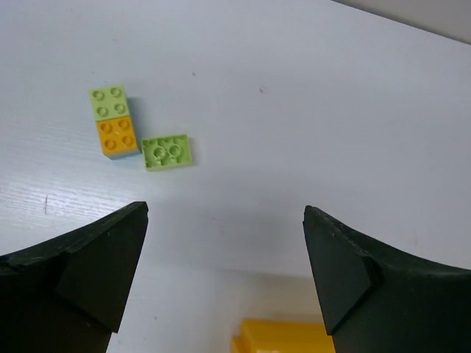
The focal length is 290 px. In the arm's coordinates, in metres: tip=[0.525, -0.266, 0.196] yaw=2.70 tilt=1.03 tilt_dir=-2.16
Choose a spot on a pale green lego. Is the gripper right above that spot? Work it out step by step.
Pale green lego: pixel (108, 99)
Going straight down, the gripper lands at: (192, 214)
Gap right in the picture: about -0.086 m
Gap up in the picture: about 0.107 m
Picture right, in the arm's axes = (cos(yaw), sin(yaw)) = (cos(2.70), sin(2.70)) = (-0.904, 0.427)
Picture up, in the arm's axes = (-sin(yaw), cos(yaw)) = (-0.427, -0.904)
Move = gap right * picture right + gap up * picture up = -0.086 * (-0.904, 0.427) + 0.107 * (-0.427, -0.904) = (0.032, -0.133) m
Target = tip + move = (0.525, -0.266) + (0.032, -0.133) = (0.557, -0.399) m
Length of the move = sqrt(0.032^2 + (-0.133)^2) = 0.137 m
Lined up (within 0.02 m)? 0.137 >= 0.02, so no
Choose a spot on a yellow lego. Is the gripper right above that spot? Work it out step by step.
Yellow lego: pixel (116, 134)
Going straight down, the gripper lands at: (192, 214)
Gap right in the picture: about -0.077 m
Gap up in the picture: about 0.074 m
Picture right, in the arm's axes = (cos(yaw), sin(yaw)) = (cos(2.70), sin(2.70)) = (-0.904, 0.427)
Picture up, in the arm's axes = (-sin(yaw), cos(yaw)) = (-0.427, -0.904)
Move = gap right * picture right + gap up * picture up = -0.077 * (-0.904, 0.427) + 0.074 * (-0.427, -0.904) = (0.038, -0.100) m
Target = tip + move = (0.525, -0.266) + (0.038, -0.100) = (0.563, -0.366) m
Length of the move = sqrt(0.038^2 + (-0.100)^2) = 0.107 m
Lined up (within 0.02 m)? 0.107 >= 0.02, so no
